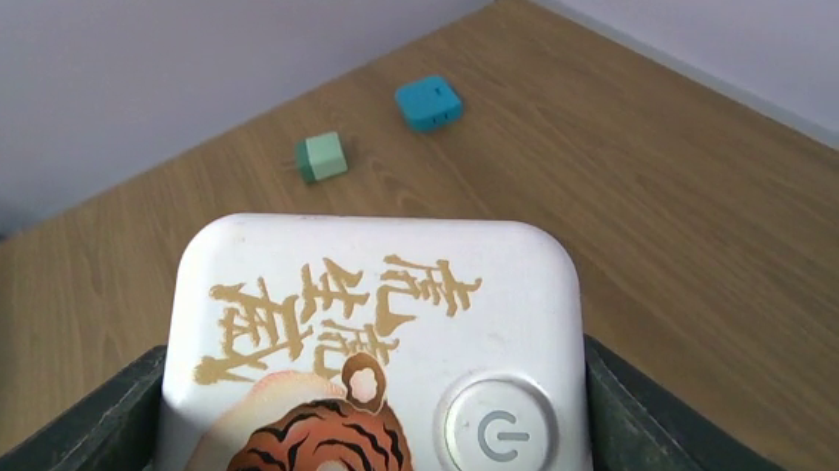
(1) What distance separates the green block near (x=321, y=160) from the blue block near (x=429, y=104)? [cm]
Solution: 12.4cm
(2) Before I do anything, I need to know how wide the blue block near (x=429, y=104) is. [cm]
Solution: 5.6cm
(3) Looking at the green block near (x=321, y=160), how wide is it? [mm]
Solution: 43mm
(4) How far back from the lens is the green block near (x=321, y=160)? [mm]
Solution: 544mm
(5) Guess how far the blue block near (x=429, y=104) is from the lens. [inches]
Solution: 22.8in
